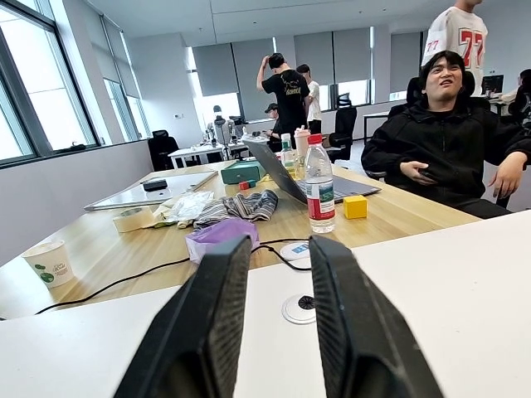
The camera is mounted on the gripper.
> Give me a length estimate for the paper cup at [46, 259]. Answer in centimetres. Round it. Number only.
9
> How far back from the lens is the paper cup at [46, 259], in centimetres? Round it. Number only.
52
